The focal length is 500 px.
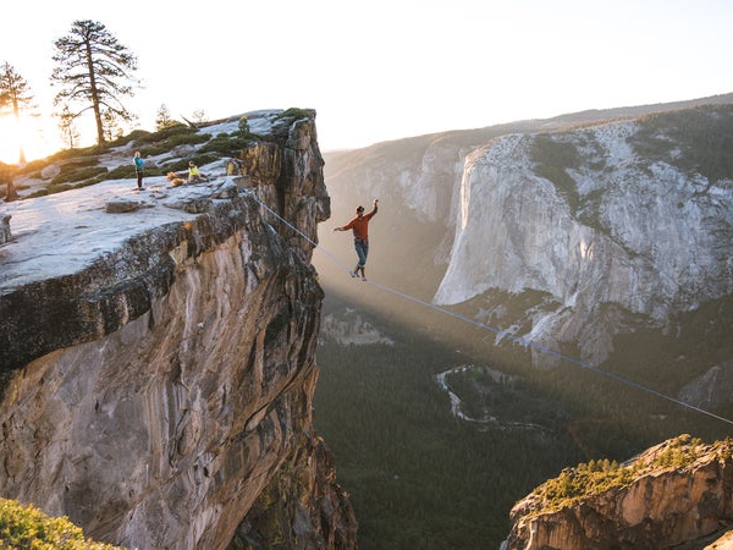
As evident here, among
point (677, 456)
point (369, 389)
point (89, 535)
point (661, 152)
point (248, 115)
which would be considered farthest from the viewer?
point (661, 152)

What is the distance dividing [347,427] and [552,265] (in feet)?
152

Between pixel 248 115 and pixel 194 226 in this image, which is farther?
pixel 248 115

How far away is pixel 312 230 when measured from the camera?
31.4 meters

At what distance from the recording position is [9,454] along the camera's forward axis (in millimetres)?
9588

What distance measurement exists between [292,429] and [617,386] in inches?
2087

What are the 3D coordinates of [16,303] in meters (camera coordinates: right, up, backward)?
(-6.93, -0.57, -9.28)

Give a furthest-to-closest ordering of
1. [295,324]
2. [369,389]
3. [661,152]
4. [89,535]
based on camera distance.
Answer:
[661,152] → [369,389] → [295,324] → [89,535]

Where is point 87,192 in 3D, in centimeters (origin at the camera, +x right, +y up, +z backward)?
(-1054, 311, -1790)

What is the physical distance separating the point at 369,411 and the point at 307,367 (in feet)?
110

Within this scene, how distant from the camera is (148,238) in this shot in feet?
40.3

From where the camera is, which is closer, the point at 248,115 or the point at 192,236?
the point at 192,236

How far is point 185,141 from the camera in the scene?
2583cm

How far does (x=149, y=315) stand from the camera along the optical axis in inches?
502

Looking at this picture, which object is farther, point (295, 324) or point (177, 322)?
point (295, 324)

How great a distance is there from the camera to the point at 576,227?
7957 centimetres

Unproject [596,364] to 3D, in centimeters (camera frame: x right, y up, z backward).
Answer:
(3136, -1233, -7098)

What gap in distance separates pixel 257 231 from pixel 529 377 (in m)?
59.3

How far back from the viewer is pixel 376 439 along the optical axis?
52.3m

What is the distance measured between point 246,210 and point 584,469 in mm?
24619

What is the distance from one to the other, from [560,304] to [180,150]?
67.7 metres

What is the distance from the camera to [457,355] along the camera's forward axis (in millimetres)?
76839

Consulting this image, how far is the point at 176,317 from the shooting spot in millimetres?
13918
